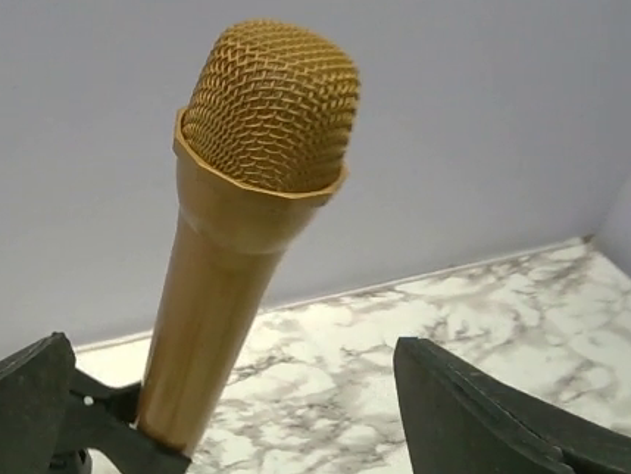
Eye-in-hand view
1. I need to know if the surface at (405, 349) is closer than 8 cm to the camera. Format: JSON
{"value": false}
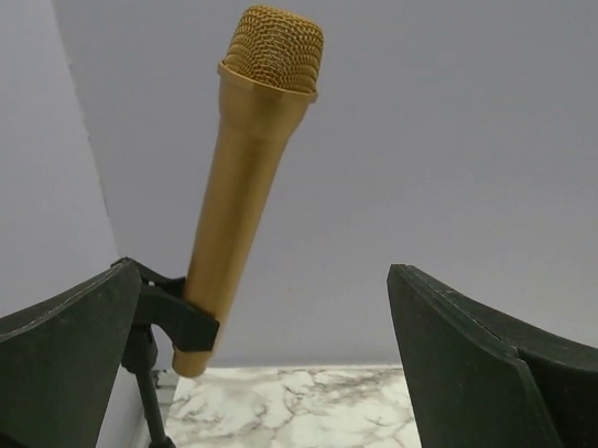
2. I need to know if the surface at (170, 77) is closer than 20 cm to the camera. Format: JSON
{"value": false}
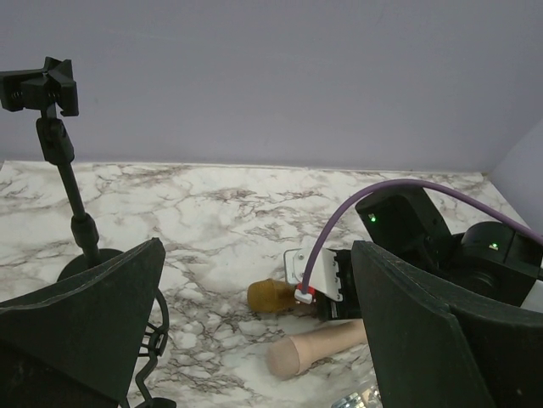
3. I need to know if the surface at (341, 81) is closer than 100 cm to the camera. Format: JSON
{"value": true}
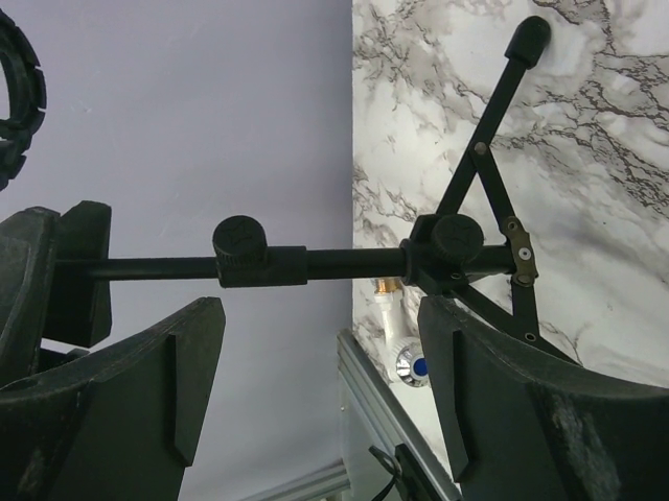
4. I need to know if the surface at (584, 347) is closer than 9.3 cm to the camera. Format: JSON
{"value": false}
